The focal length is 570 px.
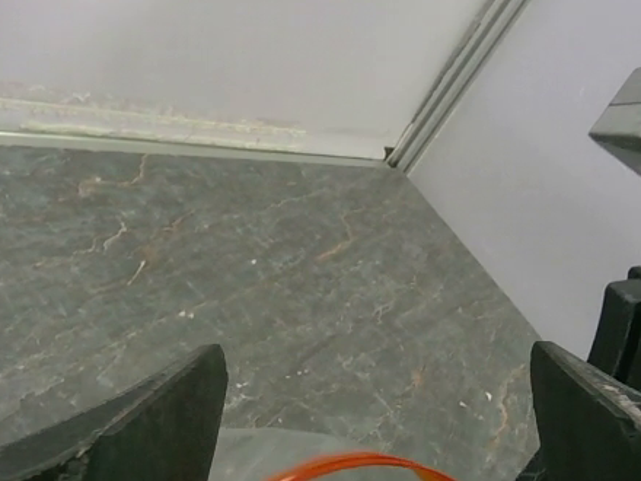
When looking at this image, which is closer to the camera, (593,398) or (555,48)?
(593,398)

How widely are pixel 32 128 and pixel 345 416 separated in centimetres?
39.0

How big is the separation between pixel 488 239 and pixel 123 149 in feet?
1.679

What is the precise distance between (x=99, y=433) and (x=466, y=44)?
842mm

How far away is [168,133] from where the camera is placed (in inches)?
26.04

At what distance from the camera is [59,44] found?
55.4 centimetres

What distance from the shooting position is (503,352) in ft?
2.195

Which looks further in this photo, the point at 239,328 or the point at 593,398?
the point at 239,328

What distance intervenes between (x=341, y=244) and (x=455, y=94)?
0.344m

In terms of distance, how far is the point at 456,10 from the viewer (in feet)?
2.583

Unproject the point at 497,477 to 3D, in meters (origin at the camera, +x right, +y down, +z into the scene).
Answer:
(0.168, 0.225, 0.510)

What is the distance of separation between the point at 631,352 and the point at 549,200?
665mm

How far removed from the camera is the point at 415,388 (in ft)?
1.803

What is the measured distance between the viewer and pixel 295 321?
540 mm

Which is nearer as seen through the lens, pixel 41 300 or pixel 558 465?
pixel 558 465

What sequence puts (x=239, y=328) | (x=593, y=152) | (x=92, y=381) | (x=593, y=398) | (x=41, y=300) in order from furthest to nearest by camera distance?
(x=593, y=152) → (x=239, y=328) → (x=41, y=300) → (x=92, y=381) → (x=593, y=398)

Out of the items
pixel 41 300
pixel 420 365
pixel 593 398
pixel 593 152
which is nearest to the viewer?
pixel 593 398

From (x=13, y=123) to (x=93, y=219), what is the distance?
0.408 feet

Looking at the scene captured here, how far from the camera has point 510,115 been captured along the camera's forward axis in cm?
80.3

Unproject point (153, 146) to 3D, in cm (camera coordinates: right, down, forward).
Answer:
(-17.6, -9.9, 63.8)

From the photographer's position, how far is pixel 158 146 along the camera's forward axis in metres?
0.642

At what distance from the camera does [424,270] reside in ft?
2.360

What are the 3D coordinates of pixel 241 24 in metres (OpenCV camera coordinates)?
(-0.082, -0.229, 0.633)
